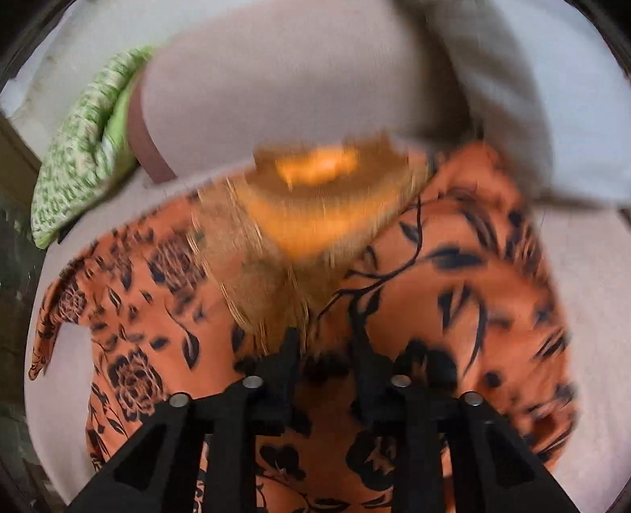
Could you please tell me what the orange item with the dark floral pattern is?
A piece of clothing, like a top

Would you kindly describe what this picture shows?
A black two-part gripper is held over an orange floral garment with a sheer tan and orange neck area, lying on a pale cushioned surface with several pillows behind it.

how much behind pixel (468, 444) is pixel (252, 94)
0.191 m

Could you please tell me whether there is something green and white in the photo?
Yes, there is a green and white patterned item at the left.

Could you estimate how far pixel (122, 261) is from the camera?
0.204 m

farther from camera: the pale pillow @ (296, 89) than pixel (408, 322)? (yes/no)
Yes

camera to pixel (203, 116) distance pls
0.257 m

